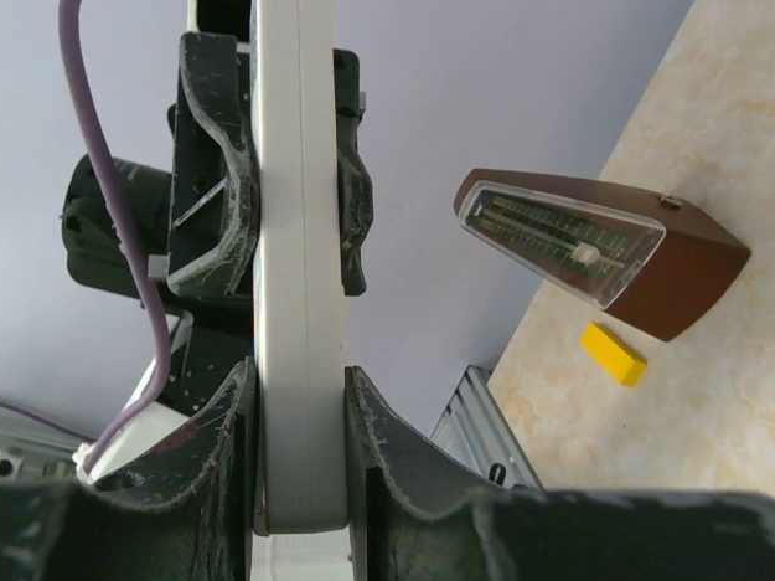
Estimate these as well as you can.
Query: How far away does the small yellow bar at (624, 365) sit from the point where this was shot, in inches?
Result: Approximately 18.0 inches.
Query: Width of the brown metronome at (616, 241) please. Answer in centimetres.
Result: Looks like 9.9 centimetres.
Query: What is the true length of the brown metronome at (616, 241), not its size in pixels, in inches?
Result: It's 7.7 inches long.
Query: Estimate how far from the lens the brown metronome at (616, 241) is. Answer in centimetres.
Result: I'd estimate 39.6 centimetres.
